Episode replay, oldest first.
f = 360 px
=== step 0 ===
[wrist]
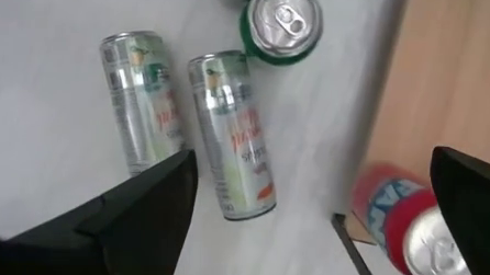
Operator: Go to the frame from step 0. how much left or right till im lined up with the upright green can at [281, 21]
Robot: left 0.4in
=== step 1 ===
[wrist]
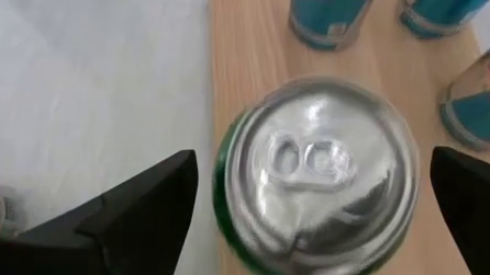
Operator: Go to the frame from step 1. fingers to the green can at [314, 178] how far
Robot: roughly 0.6in
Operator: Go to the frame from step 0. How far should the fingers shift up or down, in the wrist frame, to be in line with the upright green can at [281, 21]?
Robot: up 1.1in
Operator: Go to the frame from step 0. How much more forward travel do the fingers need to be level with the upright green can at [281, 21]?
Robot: roughly 6.4in
